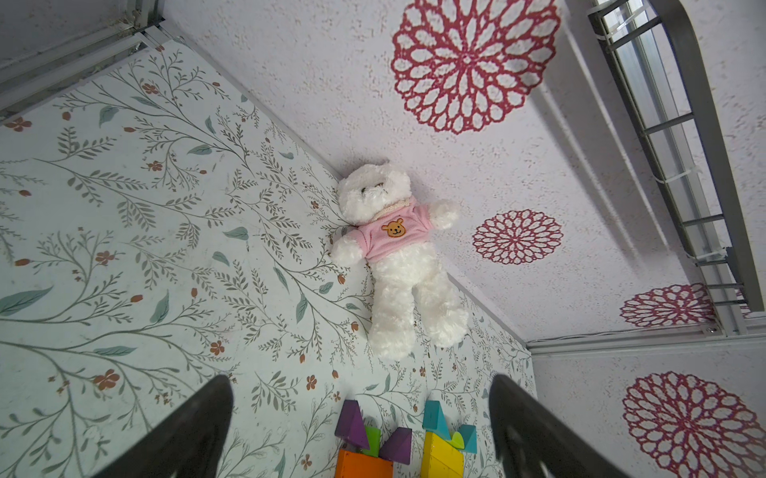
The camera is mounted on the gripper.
Query: distance gripper fingertips→the purple triangle at (349, 430)?
Result: 29.7 centimetres
